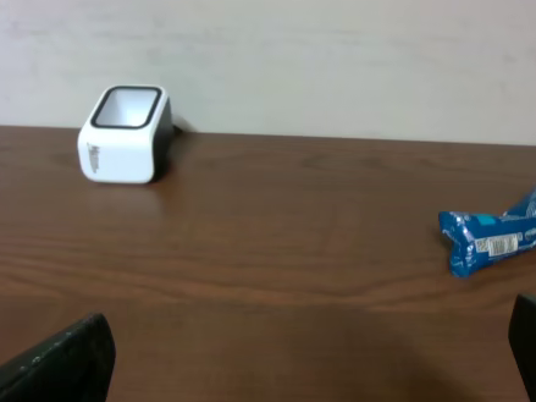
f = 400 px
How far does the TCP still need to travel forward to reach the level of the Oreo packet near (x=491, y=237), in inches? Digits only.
9.5
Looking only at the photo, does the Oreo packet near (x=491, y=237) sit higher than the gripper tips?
yes
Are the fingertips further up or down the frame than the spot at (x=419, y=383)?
up
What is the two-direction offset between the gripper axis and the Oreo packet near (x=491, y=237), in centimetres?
right: 17.3, down: 11.3
